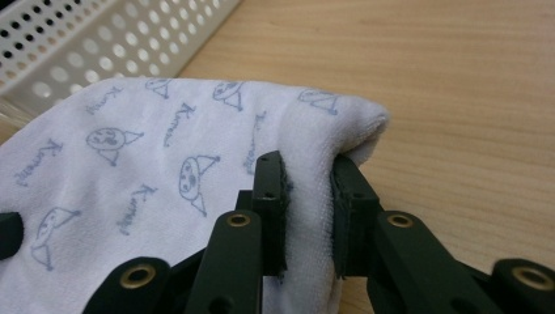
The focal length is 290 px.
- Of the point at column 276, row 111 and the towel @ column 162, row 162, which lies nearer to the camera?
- The point at column 276, row 111
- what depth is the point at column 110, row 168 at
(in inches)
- Approx. 5.4 inches
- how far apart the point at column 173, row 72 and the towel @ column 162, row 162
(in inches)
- Approx. 6.4 inches
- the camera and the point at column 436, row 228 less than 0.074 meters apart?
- No
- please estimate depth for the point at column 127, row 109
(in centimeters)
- Approx. 16.7 centimeters
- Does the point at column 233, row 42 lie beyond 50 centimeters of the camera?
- No
